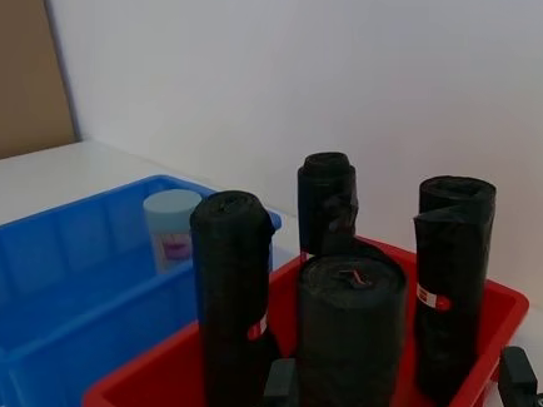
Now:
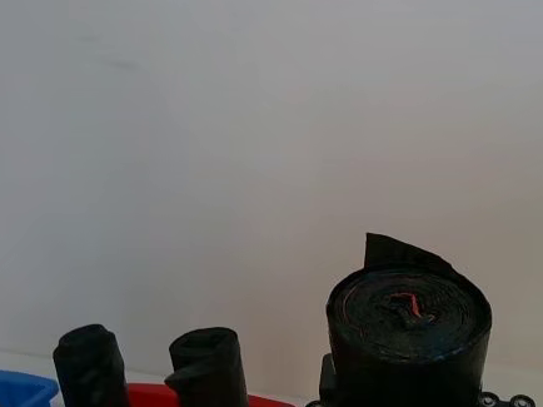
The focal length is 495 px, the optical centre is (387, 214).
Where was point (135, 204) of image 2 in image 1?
[375, 53]
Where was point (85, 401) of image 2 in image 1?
[323, 226]
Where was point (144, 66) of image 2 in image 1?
out of view
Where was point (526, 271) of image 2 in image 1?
out of view
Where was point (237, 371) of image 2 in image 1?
[488, 230]
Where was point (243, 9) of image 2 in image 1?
out of view
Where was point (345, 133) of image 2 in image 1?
out of view
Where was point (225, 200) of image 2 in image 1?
[476, 56]
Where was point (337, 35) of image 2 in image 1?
out of view
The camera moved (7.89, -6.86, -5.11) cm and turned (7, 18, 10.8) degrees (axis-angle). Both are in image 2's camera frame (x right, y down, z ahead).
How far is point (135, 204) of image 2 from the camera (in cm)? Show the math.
In image 1: (375, 53)
Lens distortion: small
Corrected for the turn = (375, 53) rotated by (-7, -18, -10.8) degrees = (190, 130)
Shift in y = 130 - 204 = -74 px
Pixels from centre = 130 - 214 = -84 px
Depth = (focal length * move down - pixels from centre * move ahead) / shift = (495 * (-6.86) - (-84) * (-5.11)) / (-74) = (-3395.7 - 429.24) / (-74) = -3824.94 / (-74) = 51.7 cm
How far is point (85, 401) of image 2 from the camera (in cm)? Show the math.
In image 1: (323, 226)
Lens distortion: small
Corrected for the turn = (323, 226) rotated by (-7, -18, -10.8) degrees = (161, 320)
Shift in y = 320 - 401 = -81 px
Pixels from centre = 320 - 214 = 106 px
Depth = (focal length * move down - pixels from centre * move ahead) / shift = (495 * (-6.86) - 106 * (-5.11)) / (-81) = (-3395.7 - (-541.66)) / (-81) = -2854.04 / (-81) = 35.2 cm
